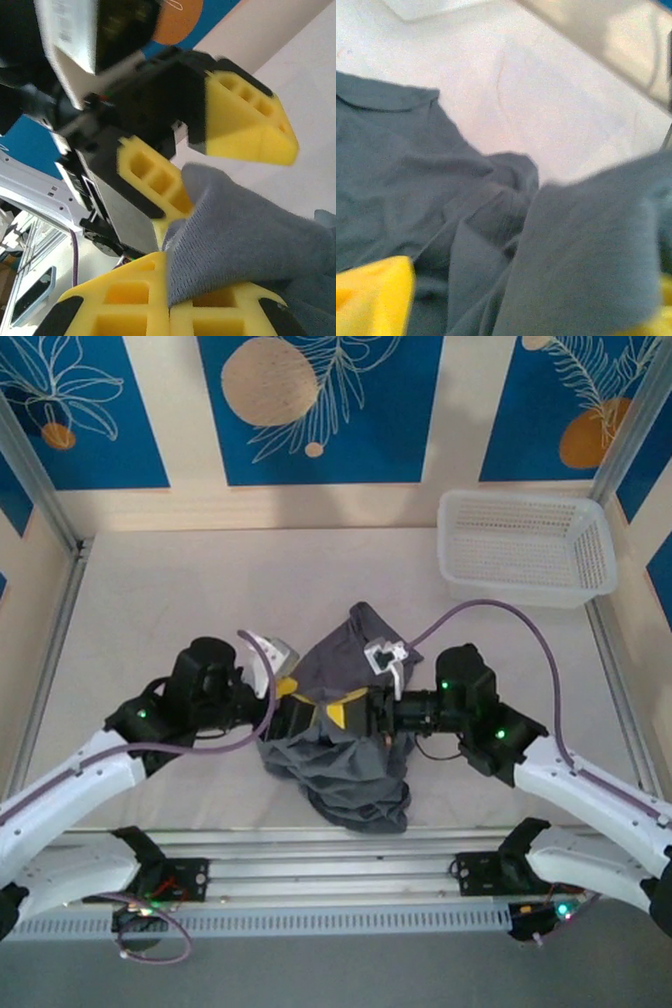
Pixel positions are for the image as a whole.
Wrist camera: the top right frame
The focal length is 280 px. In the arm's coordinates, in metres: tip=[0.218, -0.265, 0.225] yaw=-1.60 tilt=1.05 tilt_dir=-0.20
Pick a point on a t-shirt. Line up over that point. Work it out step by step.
T-shirt: at (371, 175)
Going straight down, the gripper lands at: (437, 315)
Offset right in the picture: about -0.086 m
Offset up in the picture: about 0.143 m
Picture right, in the arm's axes = (cos(yaw), sin(yaw)) = (cos(-1.60), sin(-1.60)) = (-0.029, -1.000)
Picture up, in the arm's axes = (-sin(yaw), cos(yaw)) = (1.000, -0.029)
Move = offset right * picture right + offset up * picture up = -0.086 * (-0.029, -1.000) + 0.143 * (1.000, -0.029) = (0.145, 0.082) m
Goal = tip + move = (0.218, -0.265) + (0.145, 0.082) = (0.363, -0.183) m
Length of the move = sqrt(0.145^2 + 0.082^2) = 0.167 m
Lined up to begin with (within 0.02 m)? 0.167 >= 0.02, so no
